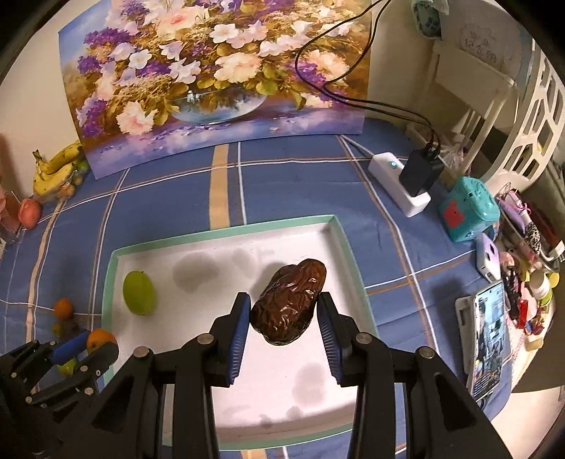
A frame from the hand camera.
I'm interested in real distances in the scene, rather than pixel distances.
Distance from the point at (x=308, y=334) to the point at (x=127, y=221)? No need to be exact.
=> 12 inches or so.
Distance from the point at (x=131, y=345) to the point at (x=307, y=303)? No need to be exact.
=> 9 inches or so.
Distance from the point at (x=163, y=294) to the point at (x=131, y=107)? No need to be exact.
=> 13 inches or so.
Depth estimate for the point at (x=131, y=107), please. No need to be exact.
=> It's 10 inches away.
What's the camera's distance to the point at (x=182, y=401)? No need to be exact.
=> 2 inches.
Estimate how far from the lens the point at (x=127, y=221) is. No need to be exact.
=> Close to 11 inches.
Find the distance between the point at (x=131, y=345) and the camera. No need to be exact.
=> It's about 7 inches away.
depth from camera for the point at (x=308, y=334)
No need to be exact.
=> Around 8 inches.
